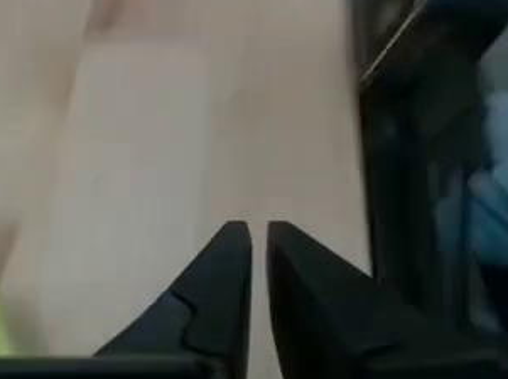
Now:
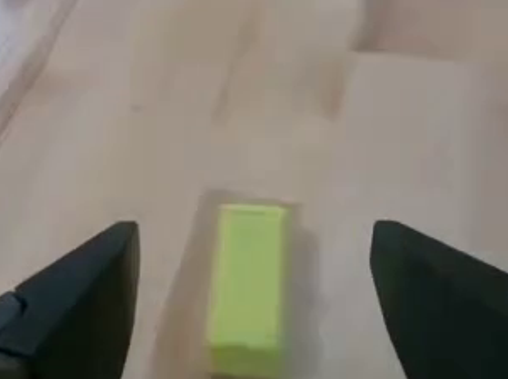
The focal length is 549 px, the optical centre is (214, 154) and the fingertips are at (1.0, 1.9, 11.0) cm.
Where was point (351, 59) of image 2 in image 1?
[86, 45]
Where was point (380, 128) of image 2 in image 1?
[113, 125]
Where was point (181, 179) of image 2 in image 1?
out of view
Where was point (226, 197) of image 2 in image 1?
out of view
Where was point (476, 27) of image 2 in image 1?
[215, 8]
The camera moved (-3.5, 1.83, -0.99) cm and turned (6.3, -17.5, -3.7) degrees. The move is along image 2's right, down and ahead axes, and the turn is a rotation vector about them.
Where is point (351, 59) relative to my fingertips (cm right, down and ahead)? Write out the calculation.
Match in image 1: (86, 45)
Lens distortion: small
Corrected for the turn = (86, 45) rotated by (-6.3, 17.5, 3.7) degrees = (262, 106)
Disparity in x = 262 - 351 = -89 px
Pixels from centre = 262 - 214 = 48 px
Depth = (focal length · move right - pixels from centre · move ahead) / disparity = (549 · (-3.5) - 48 · (-0.99)) / (-89) = (-1921.5 - (-47.52)) / (-89) = -1873.98 / (-89) = 21.1 cm
Right of the camera = (x - centre x) · depth / focal length = (351 - 214) · 21.1 / 549 = 5.3 cm
Down from the camera = (y - centre y) · depth / focal length = (59 - 154) · 21.1 / 549 = -3.7 cm
From the fingertips = (right, down, depth) - fingertips = (5.3, -3.7, 21.1) - (1.0, 1.9, 11.0) = (4.3, -5.6, 10.1) cm
Between the fingers? no
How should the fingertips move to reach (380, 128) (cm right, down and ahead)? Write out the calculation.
Match in image 1: (113, 125)
Lens distortion: small
Corrected for the turn = (113, 125) rotated by (-6.3, 17.5, 3.7) degrees = (282, 185)
Disparity in x = 282 - 380 = -98 px
Pixels from centre = 282 - 214 = 68 px
Depth = (focal length · move right - pixels from centre · move ahead) / disparity = (549 · (-3.5) - 68 · (-0.99)) / (-98) = (-1921.5 - (-67.32)) / (-98) = -1854.18 / (-98) = 18.9 cm
Right of the camera = (x - centre x) · depth / focal length = (380 - 214) · 18.9 / 549 = 5.7 cm
Down from the camera = (y - centre y) · depth / focal length = (128 - 154) · 18.9 / 549 = -0.9 cm
From the fingertips = (right, down, depth) - fingertips = (5.7, -0.9, 18.9) - (1.0, 1.9, 11.0) = (4.7, -2.8, 7.9) cm
Between the fingers? no
